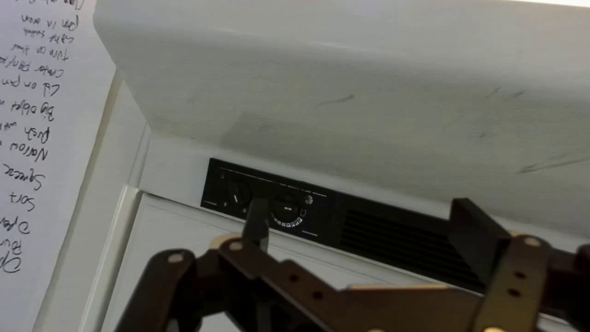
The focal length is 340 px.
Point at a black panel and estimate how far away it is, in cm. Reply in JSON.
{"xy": [330, 207], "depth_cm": 30.4}
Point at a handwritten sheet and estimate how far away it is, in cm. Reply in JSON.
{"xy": [28, 138], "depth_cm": 41.2}
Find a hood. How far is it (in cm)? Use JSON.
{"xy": [346, 101], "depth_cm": 20.0}
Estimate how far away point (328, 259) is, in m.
0.311
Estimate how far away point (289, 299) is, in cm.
8.3
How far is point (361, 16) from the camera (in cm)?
17.1
